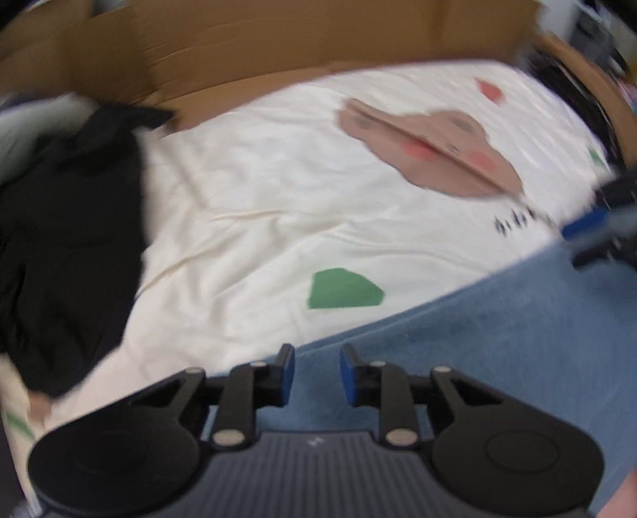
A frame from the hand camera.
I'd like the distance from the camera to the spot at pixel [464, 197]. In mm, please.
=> Estimated at 250 mm.
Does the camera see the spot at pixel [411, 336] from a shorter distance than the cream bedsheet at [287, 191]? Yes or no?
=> Yes.
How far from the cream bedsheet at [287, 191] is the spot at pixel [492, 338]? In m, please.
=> About 0.207 m.
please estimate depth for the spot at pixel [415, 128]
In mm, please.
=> Maybe 295 mm.
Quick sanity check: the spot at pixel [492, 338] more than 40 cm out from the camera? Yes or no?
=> No.
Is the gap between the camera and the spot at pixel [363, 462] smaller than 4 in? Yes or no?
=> Yes.
